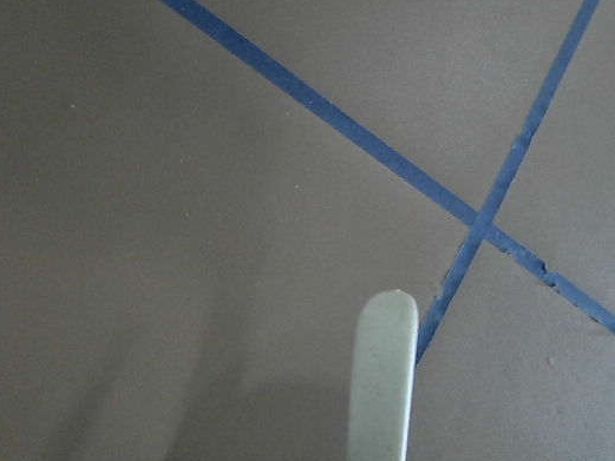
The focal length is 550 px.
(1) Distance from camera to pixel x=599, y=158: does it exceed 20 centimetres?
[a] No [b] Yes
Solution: [b]
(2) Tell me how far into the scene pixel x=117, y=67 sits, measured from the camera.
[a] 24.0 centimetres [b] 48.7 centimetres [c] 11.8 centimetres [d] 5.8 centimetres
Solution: [a]
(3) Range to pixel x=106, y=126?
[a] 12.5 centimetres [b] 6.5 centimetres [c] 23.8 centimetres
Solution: [c]
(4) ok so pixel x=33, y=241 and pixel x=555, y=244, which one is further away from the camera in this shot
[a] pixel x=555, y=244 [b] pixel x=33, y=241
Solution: [a]
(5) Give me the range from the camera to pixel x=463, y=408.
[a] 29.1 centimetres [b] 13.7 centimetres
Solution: [a]
